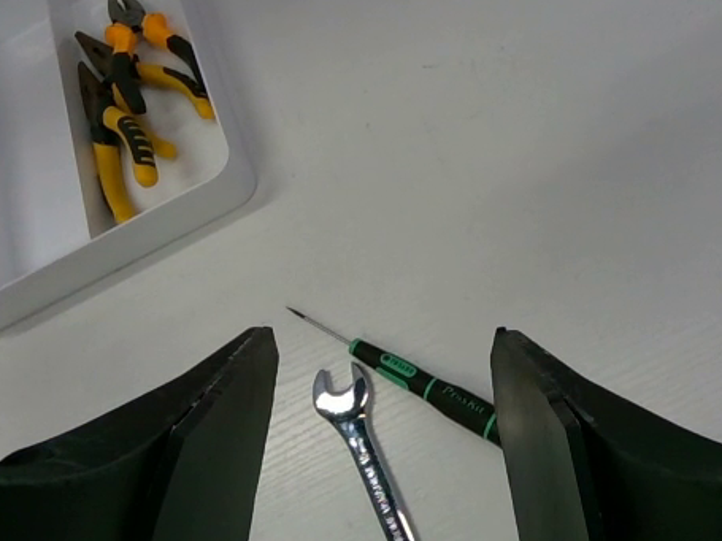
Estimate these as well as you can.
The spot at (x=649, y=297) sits 29.8 centimeters from the camera.
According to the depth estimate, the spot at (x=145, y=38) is 46.0 centimeters from the camera.
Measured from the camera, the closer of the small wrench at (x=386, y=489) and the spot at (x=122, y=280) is the small wrench at (x=386, y=489).
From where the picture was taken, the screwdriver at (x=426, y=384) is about 30.7 centimeters away.
